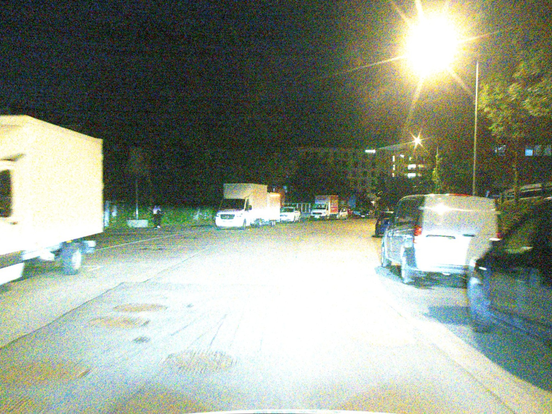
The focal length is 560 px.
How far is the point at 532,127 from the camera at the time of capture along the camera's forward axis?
83.2 ft

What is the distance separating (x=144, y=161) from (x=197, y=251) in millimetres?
19022

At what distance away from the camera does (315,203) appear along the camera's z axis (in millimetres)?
72983

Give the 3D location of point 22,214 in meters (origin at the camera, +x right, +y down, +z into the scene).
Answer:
(-4.37, 0.12, 9.54)

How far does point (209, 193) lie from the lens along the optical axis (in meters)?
45.8

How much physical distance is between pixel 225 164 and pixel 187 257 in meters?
29.5

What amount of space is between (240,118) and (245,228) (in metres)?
9.19

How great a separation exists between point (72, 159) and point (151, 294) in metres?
3.64

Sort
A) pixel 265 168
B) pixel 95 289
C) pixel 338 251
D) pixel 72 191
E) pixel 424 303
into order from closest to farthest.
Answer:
pixel 424 303, pixel 95 289, pixel 72 191, pixel 338 251, pixel 265 168

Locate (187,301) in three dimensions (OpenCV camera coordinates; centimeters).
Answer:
(-153, 154, 959)

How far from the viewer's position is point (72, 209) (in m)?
11.8

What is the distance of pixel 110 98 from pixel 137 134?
9.13ft

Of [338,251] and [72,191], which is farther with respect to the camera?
[338,251]

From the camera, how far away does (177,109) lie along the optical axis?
35.9 meters

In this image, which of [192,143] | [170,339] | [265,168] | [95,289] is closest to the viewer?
[170,339]

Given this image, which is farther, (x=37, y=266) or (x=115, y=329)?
(x=37, y=266)

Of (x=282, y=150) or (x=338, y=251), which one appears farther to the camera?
(x=282, y=150)

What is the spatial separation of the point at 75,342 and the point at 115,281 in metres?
5.64

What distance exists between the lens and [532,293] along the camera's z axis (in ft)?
19.4

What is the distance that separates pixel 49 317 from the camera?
26.1 ft

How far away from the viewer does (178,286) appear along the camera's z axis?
11.2 metres

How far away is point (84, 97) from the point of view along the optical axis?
120 ft

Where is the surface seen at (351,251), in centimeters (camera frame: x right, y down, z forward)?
(300, 170, 2240)
